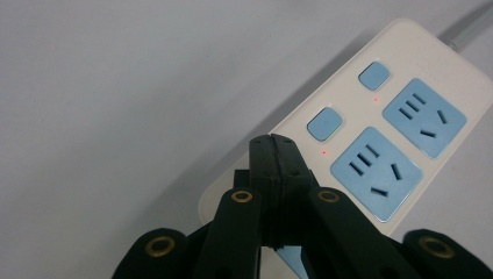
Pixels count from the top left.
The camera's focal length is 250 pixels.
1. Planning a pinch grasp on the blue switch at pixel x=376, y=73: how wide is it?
1.2 cm.
